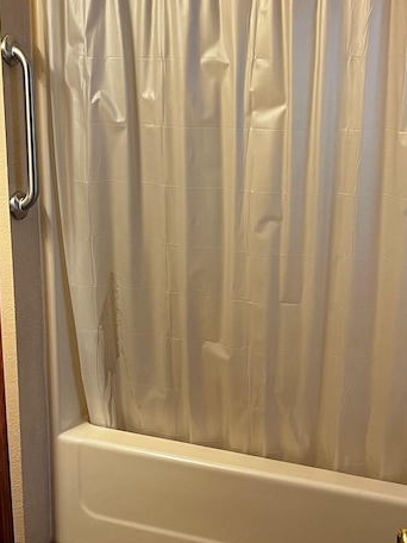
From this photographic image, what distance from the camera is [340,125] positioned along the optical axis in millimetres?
1867

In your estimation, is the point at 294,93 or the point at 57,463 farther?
the point at 57,463

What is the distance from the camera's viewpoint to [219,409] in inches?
86.4

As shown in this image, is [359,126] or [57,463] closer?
[359,126]

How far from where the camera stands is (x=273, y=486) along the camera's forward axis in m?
2.04

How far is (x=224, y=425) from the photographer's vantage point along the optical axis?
220 centimetres

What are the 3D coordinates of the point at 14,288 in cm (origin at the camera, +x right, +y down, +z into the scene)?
(-53, 5, 204)

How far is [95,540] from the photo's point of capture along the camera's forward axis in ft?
7.51

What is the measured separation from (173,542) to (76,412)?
0.51 metres

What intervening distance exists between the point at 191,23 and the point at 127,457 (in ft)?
4.13

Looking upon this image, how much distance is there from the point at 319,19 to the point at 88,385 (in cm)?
126

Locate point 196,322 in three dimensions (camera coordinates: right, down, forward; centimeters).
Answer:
(-2, 15, 213)

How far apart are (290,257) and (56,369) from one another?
2.64ft

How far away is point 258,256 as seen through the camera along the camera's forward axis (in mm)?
2021

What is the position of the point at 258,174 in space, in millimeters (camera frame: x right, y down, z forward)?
(148, -260, 1962)

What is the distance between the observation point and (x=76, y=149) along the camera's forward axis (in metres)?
2.09

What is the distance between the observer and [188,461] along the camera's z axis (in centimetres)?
212

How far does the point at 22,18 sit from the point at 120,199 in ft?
1.82

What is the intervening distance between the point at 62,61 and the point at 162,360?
912 millimetres

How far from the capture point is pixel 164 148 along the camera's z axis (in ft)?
6.69
